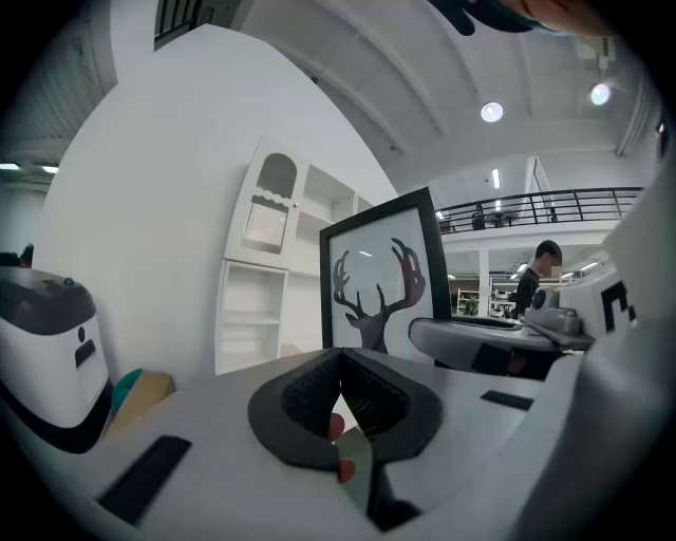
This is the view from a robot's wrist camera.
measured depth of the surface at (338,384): 95 mm
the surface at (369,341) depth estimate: 165 mm
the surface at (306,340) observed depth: 1081 mm
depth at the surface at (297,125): 1005 mm
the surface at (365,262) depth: 181 mm
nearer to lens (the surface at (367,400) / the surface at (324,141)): the surface at (367,400)
